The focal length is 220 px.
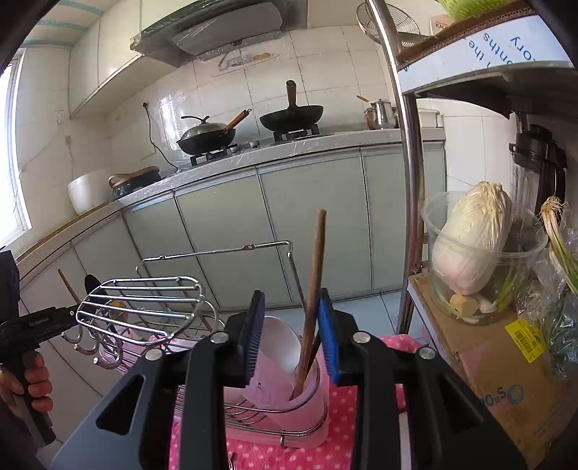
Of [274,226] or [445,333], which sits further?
[274,226]

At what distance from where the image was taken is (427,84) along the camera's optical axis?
196 mm

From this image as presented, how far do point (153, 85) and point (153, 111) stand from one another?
0.712 feet

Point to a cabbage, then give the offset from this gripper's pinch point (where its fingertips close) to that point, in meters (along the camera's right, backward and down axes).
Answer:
(473, 235), offset (0.258, -0.106, -0.041)

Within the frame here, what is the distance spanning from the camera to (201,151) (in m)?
1.02

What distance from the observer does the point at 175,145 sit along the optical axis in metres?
1.31

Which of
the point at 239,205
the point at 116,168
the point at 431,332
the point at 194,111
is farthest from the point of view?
the point at 116,168

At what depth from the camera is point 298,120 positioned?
2.981 feet

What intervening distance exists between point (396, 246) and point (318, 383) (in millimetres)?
903

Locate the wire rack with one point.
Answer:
(144, 303)

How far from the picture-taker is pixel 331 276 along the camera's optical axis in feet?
3.29

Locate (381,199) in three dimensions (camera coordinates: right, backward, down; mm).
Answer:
(363, -826, -155)

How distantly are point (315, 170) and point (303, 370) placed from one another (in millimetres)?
763

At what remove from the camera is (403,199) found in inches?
32.09

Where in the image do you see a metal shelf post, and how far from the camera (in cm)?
(408, 180), 35.1 cm

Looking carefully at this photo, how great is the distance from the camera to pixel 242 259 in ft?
3.25

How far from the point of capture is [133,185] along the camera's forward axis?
0.92 metres

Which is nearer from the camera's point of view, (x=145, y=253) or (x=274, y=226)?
(x=274, y=226)

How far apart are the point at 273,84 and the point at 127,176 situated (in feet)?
3.26

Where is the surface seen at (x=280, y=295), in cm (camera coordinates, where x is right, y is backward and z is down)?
(-4.6, -107.6, 28.1)

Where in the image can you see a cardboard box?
(506,368)
